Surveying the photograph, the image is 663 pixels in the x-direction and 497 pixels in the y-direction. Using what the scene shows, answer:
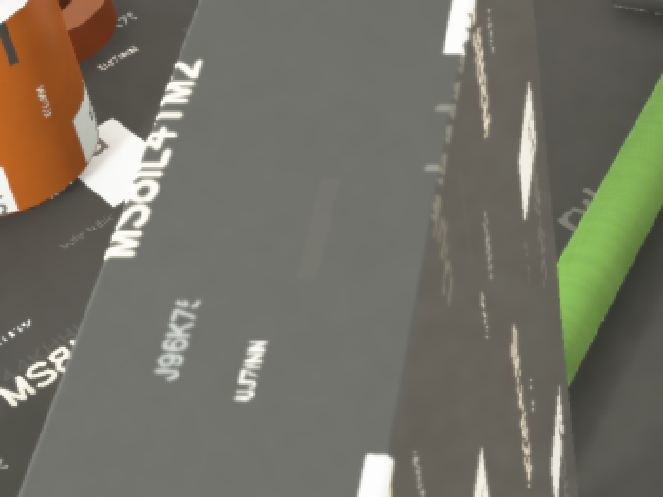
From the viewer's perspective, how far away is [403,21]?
0.298 metres

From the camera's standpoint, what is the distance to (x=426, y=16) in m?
0.298

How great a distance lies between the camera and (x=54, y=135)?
72.2cm

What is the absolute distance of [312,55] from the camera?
0.295 meters

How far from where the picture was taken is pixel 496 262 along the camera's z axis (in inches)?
13.05

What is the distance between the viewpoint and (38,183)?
0.729 meters

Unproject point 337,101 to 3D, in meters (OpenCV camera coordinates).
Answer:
(0.001, -0.024, 0.285)

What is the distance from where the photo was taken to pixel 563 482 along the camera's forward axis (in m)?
0.468

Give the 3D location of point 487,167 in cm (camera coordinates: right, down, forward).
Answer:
(2.9, -1.5, 31.8)

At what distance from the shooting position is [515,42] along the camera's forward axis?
35.9cm

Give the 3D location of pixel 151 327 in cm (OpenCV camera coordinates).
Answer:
(-2.6, 1.1, 25.5)

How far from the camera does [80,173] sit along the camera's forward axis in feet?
2.442
